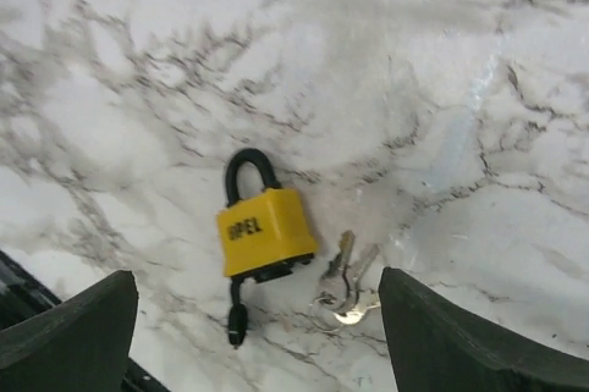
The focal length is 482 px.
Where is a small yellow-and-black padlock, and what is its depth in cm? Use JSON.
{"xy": [265, 231], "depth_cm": 22.6}
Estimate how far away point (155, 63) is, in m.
0.29
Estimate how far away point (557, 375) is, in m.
0.07
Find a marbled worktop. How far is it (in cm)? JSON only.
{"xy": [518, 82], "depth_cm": 18.8}
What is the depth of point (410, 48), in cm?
20.8
